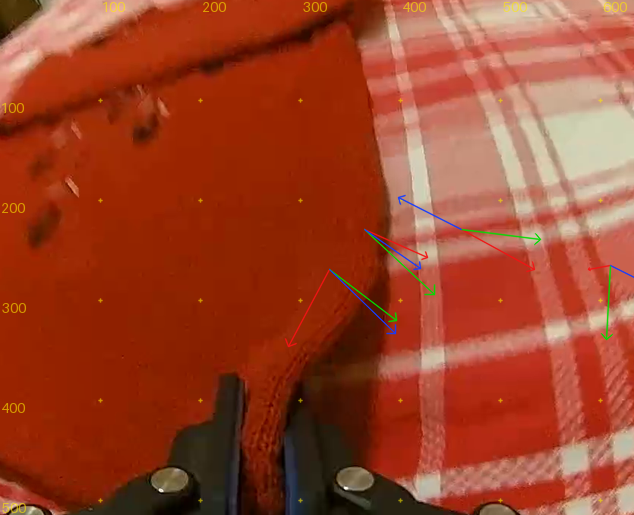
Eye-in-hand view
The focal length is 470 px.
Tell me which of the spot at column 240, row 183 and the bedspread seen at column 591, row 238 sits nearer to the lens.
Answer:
bedspread seen at column 591, row 238
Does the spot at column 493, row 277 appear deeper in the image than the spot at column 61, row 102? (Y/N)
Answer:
N.
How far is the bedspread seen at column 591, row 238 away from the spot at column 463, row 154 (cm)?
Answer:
6.7
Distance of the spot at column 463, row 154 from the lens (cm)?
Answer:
19.0
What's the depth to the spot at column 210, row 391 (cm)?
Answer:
14.9
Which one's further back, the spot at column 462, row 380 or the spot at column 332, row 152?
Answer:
spot at column 332, row 152
